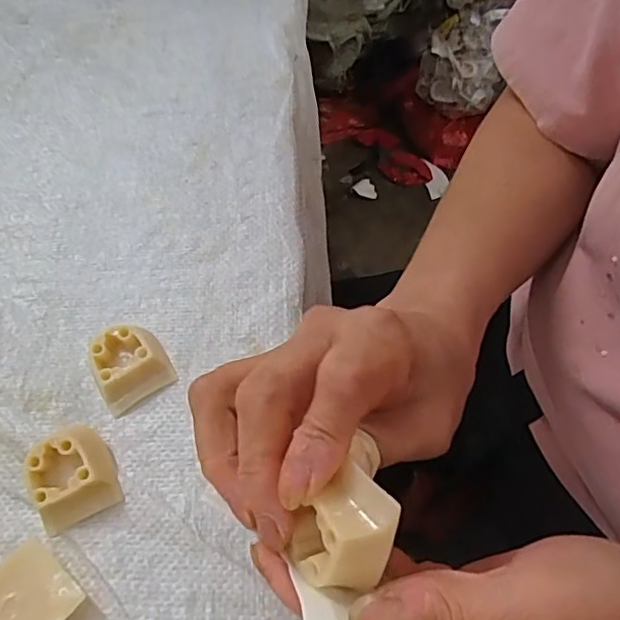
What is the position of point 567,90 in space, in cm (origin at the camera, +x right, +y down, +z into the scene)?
(12.9, -11.0, 29.0)

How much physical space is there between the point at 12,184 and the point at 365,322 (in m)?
0.31

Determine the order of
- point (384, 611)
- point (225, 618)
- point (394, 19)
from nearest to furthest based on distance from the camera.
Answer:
point (384, 611), point (225, 618), point (394, 19)

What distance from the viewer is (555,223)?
1.028 ft

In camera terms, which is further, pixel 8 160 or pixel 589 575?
pixel 8 160

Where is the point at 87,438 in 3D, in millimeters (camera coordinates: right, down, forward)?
(-107, 62, 278)

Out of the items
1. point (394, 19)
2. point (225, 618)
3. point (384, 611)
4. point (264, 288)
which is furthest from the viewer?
point (394, 19)

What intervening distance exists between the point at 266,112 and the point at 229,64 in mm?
62

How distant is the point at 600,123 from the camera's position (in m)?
0.29

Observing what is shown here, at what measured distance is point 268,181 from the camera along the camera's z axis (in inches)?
14.78

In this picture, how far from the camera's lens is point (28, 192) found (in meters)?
0.38

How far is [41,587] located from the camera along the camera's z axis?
250mm

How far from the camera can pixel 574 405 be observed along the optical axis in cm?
29.4

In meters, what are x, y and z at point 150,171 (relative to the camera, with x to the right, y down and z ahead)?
(-0.107, -0.092, 0.386)

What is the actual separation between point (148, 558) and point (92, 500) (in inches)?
1.54

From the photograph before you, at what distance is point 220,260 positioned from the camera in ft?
1.14

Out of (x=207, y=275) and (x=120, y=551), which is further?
(x=207, y=275)

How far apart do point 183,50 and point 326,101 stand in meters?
0.94

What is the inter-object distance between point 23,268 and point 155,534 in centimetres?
18.6

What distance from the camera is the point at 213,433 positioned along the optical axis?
0.634 ft

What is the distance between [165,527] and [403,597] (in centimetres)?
14.4

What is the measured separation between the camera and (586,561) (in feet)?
0.56

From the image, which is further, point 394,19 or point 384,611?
point 394,19
